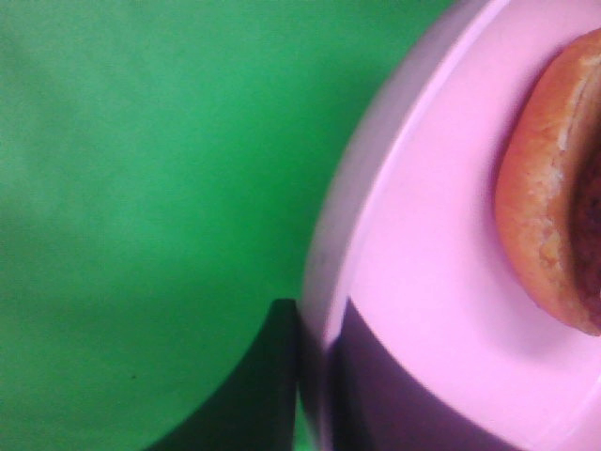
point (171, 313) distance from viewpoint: 21 centimeters.
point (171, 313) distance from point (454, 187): 13 centimeters.
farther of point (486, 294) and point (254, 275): Point (254, 275).
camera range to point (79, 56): 17 centimeters.
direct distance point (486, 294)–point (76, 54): 16 centimeters.
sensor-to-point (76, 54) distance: 17 centimeters.
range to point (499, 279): 15 centimeters.
